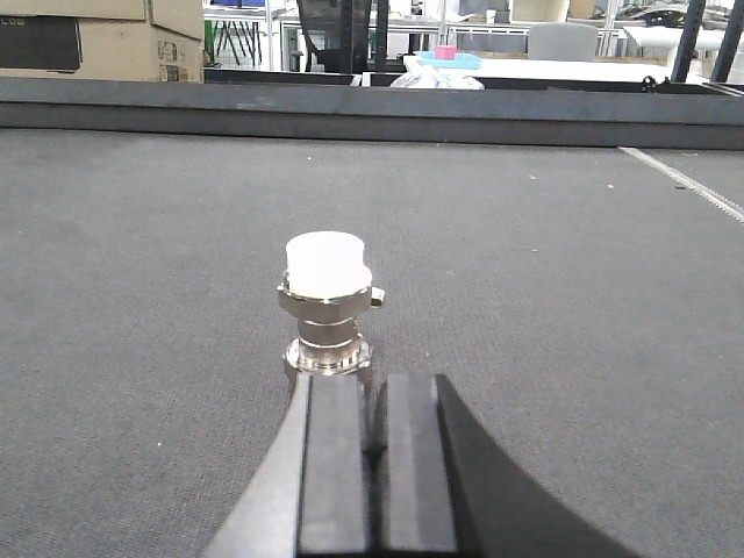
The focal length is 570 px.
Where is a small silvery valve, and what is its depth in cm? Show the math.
Position in the image: (327, 290)
Edge pixels: (280, 303), (367, 309)
Size in the image = sqrt((367 - 280)^2 + (309 - 303)^2) = 87 px
Physical size: about 4.5 cm
Depth = focal length * physical size / size in the image = 570 * 4.5 / 87 = 29.5 cm
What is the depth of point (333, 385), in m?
0.101
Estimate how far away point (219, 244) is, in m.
0.539
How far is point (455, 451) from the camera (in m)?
0.086
